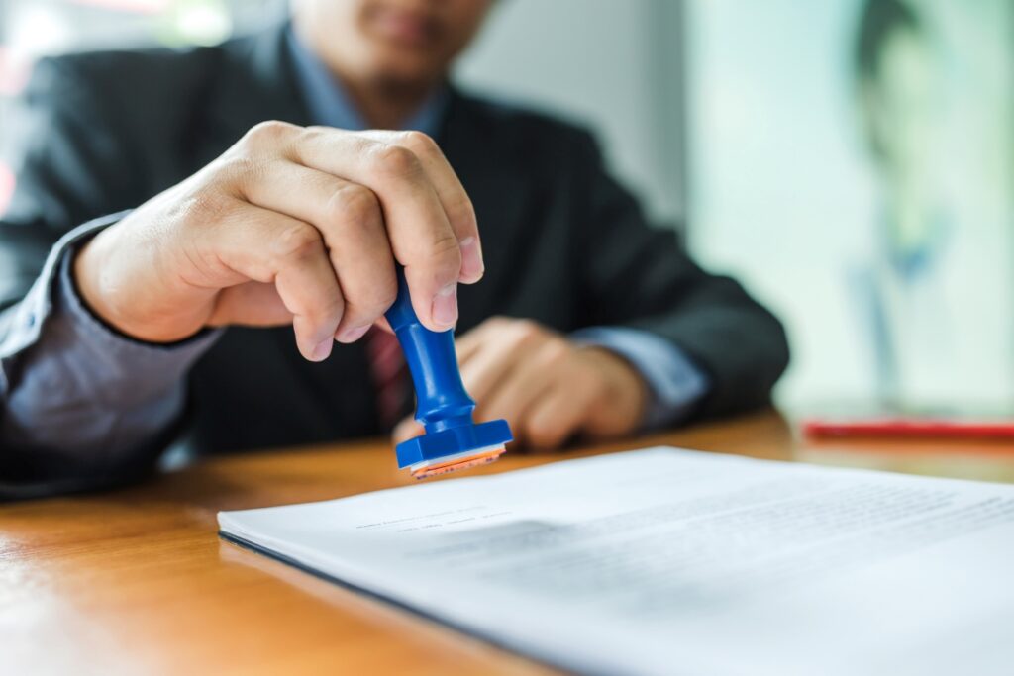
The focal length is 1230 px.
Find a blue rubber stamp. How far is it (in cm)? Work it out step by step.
Location: (439, 399)
Endpoints: (398, 267), (463, 468)
Size in pixels = sqrt((463 - 398)^2 + (468 - 267)^2) = 211 px
Real size ≈ 6.5 cm
Distance from the camera = focal length * real size / size in pixels = 1230 * 6.5 / 211 = 37.9 cm
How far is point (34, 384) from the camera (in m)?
0.47
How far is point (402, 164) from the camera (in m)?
0.39
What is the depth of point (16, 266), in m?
0.57
